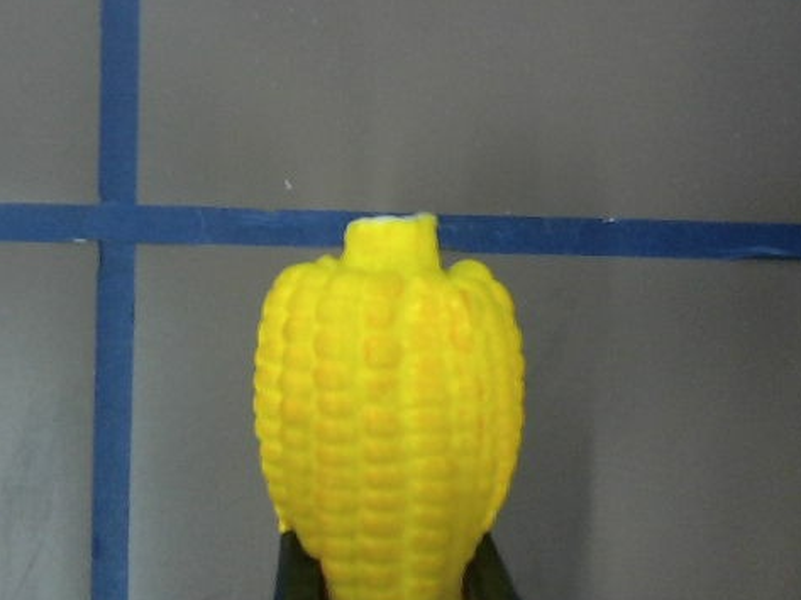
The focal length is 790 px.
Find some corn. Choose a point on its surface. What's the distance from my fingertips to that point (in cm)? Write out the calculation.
Where the fingertips would meet: at (385, 579), depth ≈ 16.0 cm
Corn: at (388, 356), depth ≈ 12.5 cm
Ahead = object depth − fingertip depth = 12.5 − 16.0 = -3.5 cm
Right of the fingertips ≈ -0.2 cm
Down from the fingertips ≈ -4.8 cm
Total distance = √(ahead² + right² + down²) = √((-3.5)² + (-0.2)² + (-4.8)²) = 5.9 cm
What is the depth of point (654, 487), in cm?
20.7
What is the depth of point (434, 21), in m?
0.20
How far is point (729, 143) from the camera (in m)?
0.20
